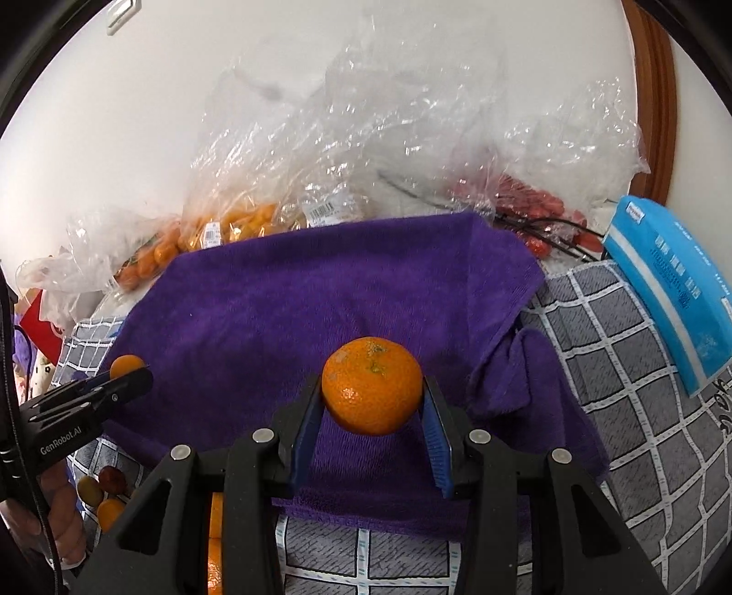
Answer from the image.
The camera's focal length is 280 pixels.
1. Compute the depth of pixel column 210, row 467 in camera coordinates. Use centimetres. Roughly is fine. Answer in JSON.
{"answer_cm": 6}
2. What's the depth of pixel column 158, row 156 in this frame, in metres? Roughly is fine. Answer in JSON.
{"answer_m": 0.31}
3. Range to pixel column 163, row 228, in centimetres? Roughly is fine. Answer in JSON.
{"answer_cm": 33}
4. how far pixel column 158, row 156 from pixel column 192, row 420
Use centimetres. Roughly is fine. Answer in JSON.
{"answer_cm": 43}
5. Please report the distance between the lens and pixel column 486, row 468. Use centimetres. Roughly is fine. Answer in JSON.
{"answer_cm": 6}
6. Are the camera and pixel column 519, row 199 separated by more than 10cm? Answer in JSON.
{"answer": true}
